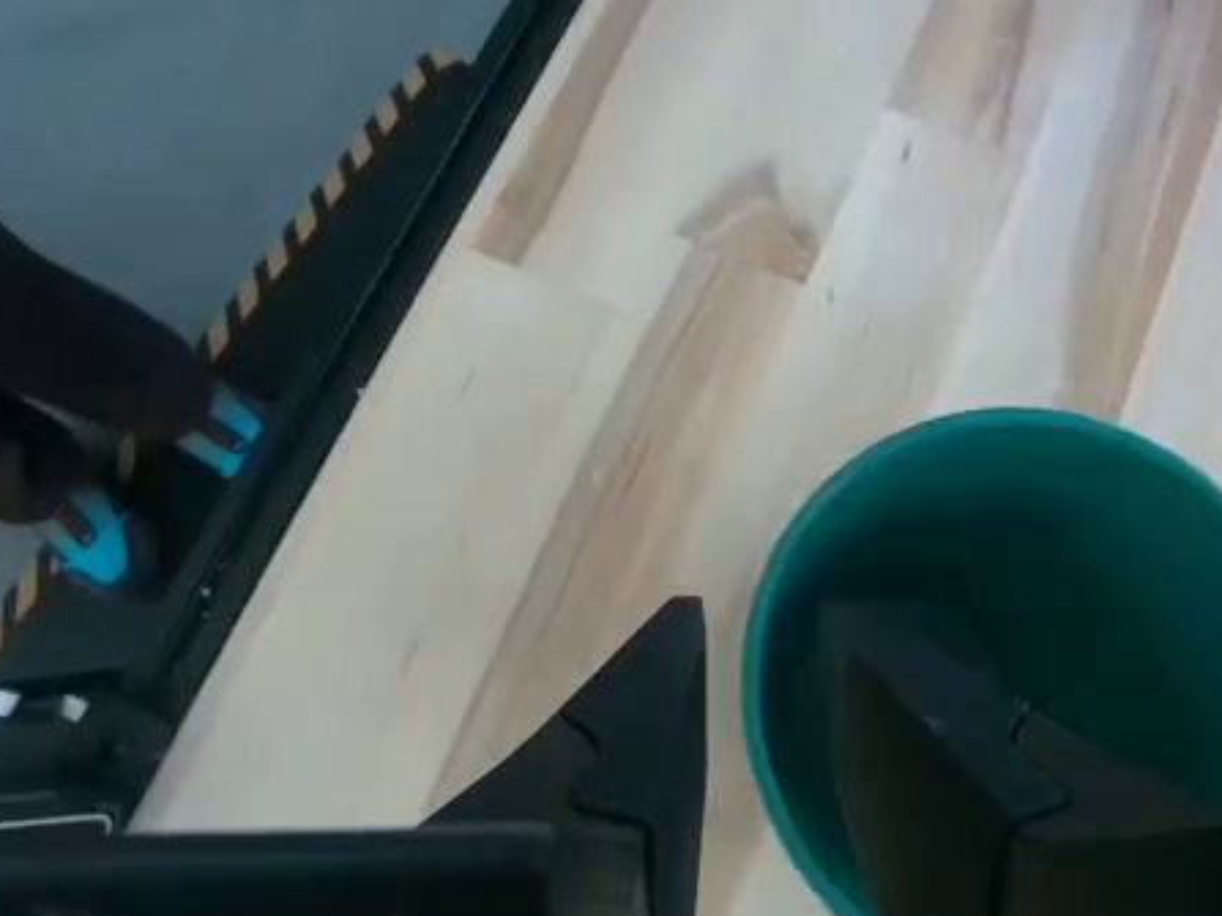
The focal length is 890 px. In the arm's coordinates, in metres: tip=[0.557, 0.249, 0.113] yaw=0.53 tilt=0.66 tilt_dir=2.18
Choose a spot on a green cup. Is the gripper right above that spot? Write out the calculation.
Green cup: at (1149, 611)
Going straight down, the gripper lands at: (768, 696)
Error right in the picture ~ 0.059 m
Error up in the picture ~ 0.008 m
Picture right, in the arm's axes = (cos(yaw), sin(yaw)) = (cos(0.53), sin(0.53)) = (0.863, 0.506)
Picture up, in the arm's axes = (-sin(yaw), cos(yaw)) = (-0.506, 0.863)
Move = error right * picture right + error up * picture up = 0.059 * (0.863, 0.506) + 0.008 * (-0.506, 0.863) = (0.047, 0.037) m
Goal = tip + move = (0.557, 0.249) + (0.047, 0.037) = (0.604, 0.286) m
Length of the move = sqrt(0.047**2 + 0.037**2) = 0.060 m
Lined up (within 0.02 m)? 0.060 >= 0.02, so no
